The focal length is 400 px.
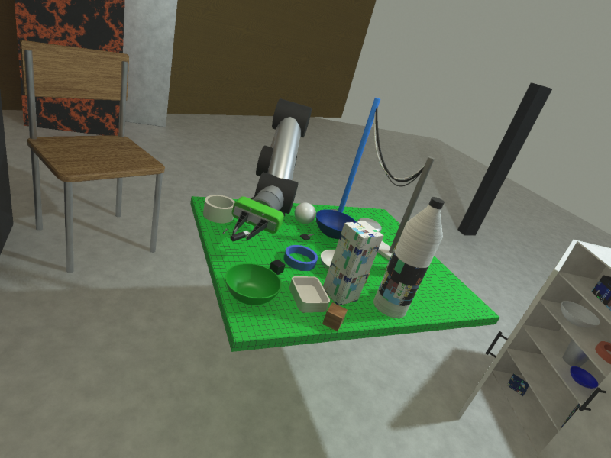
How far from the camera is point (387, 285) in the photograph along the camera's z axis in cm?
96.9

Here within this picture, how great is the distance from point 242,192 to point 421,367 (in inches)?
67.88

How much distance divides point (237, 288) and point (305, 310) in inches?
6.63

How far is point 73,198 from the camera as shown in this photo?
7.348ft

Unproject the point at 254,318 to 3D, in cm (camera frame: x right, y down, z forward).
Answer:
(-11.0, 19.5, 85.8)

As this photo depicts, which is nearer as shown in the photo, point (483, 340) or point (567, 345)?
point (567, 345)

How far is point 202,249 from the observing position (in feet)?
6.94

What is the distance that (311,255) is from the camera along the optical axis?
112.2 cm

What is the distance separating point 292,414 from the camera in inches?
54.51

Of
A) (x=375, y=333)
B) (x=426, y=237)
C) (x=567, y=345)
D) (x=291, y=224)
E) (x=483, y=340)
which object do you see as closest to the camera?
(x=426, y=237)

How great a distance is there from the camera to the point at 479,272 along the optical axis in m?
2.72

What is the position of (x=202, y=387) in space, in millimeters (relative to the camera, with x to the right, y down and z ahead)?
(-360, 556, 1388)

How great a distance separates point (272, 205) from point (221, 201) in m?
0.28

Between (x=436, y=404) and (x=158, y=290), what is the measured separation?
4.161 feet

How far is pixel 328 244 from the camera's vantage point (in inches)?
48.49

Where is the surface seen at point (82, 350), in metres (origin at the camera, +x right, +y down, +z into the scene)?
(-0.786, 0.429, 1.393)

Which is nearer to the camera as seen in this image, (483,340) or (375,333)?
(375,333)

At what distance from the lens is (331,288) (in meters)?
0.98

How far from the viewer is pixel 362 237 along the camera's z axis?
2.902 feet

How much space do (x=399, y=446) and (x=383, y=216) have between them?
32.53 inches

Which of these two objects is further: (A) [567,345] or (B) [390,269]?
(A) [567,345]

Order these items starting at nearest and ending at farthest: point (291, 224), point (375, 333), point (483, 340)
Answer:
point (375, 333), point (291, 224), point (483, 340)

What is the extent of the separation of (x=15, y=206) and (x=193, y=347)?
1.30 metres
